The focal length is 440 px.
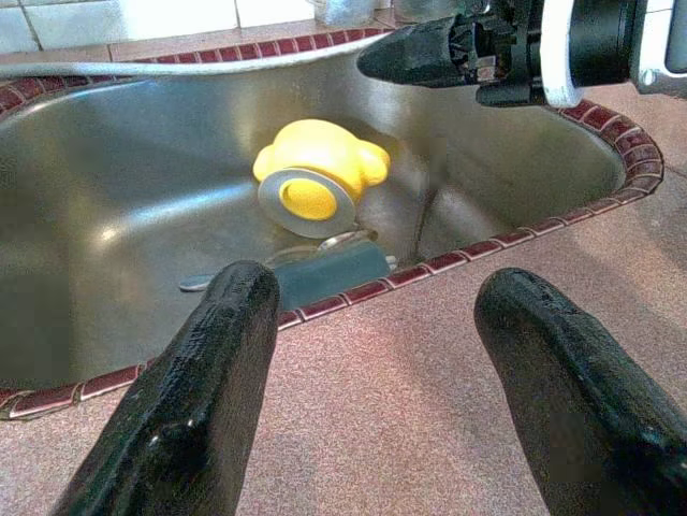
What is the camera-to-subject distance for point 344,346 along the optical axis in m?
0.15

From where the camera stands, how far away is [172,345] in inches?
2.83

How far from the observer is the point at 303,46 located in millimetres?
428

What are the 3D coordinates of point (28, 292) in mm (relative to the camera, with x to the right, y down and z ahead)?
(-202, 23, 276)

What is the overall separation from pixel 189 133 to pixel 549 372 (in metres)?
0.41

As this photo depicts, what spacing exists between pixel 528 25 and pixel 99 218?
37.5 centimetres

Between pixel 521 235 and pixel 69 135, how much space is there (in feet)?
1.18

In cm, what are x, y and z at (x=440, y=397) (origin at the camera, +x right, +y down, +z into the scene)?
(3.0, 4.5, 14.0)

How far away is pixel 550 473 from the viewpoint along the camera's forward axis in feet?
0.24

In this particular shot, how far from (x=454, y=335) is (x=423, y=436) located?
41 millimetres

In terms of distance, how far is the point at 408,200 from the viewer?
1.574 ft

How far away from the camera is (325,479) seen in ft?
0.40

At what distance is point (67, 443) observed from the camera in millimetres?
130

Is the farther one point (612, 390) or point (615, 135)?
point (615, 135)

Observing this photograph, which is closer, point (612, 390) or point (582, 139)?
point (612, 390)

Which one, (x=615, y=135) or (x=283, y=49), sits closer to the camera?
(x=615, y=135)

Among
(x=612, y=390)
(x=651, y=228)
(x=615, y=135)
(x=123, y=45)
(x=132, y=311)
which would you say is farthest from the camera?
(x=123, y=45)

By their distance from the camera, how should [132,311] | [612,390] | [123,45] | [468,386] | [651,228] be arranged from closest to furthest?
[612,390], [468,386], [651,228], [132,311], [123,45]

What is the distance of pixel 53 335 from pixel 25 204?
101 millimetres

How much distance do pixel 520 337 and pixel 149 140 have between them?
40.5cm

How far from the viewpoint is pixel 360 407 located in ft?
0.45

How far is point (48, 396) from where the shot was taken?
0.14m

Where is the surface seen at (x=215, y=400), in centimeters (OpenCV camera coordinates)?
(-1.9, 2.1, 6.3)
